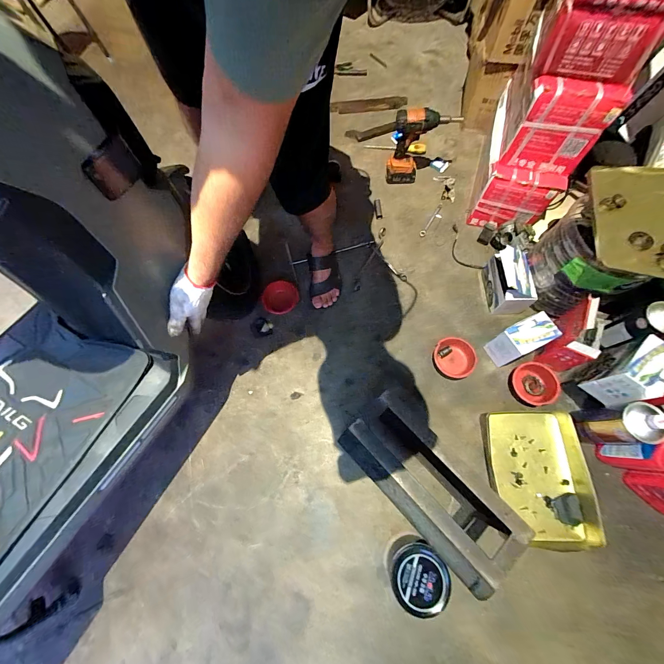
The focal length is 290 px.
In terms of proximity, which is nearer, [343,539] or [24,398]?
[24,398]

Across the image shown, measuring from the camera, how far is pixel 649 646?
27.20 inches

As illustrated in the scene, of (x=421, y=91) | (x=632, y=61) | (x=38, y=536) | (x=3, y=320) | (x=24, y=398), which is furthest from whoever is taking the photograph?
(x=421, y=91)

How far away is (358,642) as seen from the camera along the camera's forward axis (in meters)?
0.70

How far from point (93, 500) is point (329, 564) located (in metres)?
0.56

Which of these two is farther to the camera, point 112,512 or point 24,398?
point 112,512

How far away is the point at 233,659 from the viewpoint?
0.70 meters

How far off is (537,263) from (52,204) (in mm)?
1090

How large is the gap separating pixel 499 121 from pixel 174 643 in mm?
1788

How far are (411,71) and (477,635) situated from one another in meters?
2.21

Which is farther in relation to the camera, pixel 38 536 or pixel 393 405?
pixel 393 405

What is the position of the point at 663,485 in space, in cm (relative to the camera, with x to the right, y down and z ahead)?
(76.4, 35.3, 67.6)

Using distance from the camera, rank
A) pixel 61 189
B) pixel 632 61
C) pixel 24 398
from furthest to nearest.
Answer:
pixel 632 61 > pixel 24 398 > pixel 61 189

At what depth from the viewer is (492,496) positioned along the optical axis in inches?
21.95

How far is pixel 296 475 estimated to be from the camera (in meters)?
0.82

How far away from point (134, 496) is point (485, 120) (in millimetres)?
1736

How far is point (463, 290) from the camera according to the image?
100.4 centimetres

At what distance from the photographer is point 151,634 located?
2.359ft

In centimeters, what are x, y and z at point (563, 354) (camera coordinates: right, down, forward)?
(64.5, 6.2, 81.8)

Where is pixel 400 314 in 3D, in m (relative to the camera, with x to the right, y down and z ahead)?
(0.230, -0.060, 0.978)

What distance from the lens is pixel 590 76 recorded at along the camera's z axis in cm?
69.4

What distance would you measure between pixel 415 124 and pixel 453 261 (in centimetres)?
48.2

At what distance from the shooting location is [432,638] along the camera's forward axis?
2.269ft
